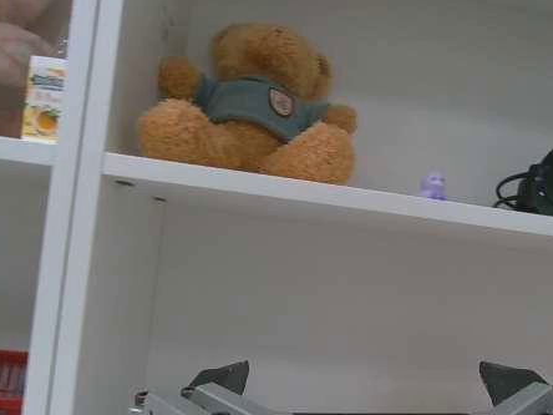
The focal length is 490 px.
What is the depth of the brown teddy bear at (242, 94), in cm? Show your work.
Real size ≈ 21.7 cm
Edges: (159, 83), (354, 111)
Apparent size = √((354 − 159)² + (111 − 83)²) = 197 px
Distance = focal length × real size ÷ apparent size = 490 × 21.7 ÷ 197 = 54.0 cm
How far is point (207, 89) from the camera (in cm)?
54.0
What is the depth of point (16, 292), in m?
0.607
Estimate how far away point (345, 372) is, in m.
0.672
